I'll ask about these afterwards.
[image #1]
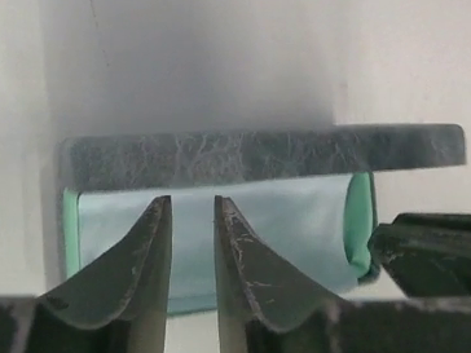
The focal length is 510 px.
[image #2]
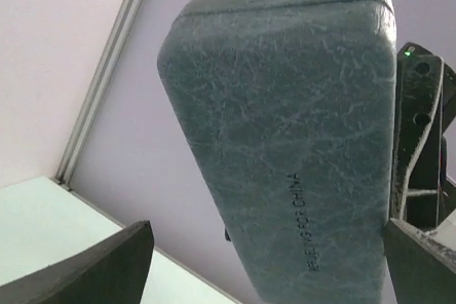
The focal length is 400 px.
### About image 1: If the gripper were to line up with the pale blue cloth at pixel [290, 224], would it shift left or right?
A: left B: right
B: right

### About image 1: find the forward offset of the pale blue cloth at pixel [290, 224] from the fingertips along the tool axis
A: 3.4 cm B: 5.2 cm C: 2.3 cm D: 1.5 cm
B: 5.2 cm

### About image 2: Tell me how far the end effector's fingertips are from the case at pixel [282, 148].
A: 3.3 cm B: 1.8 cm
A: 3.3 cm

